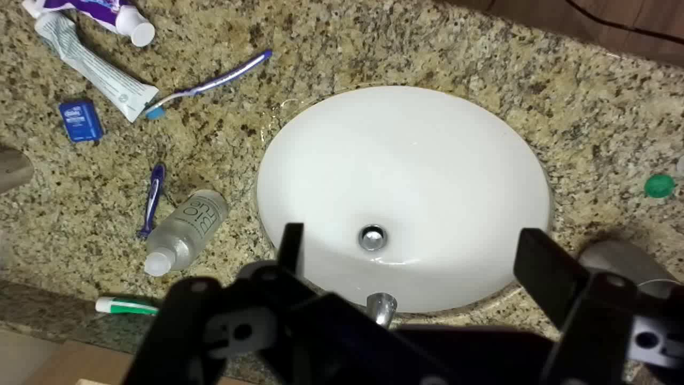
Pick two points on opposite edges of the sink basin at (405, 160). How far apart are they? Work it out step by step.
Real span ≈ 40.4 cm
Opposite edges: (258, 169), (550, 227)
Span in the image = √((550 - 258)² + (227 - 169)²) = 298 px
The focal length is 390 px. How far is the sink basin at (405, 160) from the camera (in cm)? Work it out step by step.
Distance from the camera = focal length · real span / span in the image = 390 · 40.4 / 298 = 52.9 cm
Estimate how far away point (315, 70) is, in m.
0.48
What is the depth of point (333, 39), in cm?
46.7
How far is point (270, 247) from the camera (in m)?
0.58
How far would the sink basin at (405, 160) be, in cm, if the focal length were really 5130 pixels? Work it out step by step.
Distance from the camera = focal length · real span / span in the image = 5130 · 40.4 / 298 = 695.5 cm
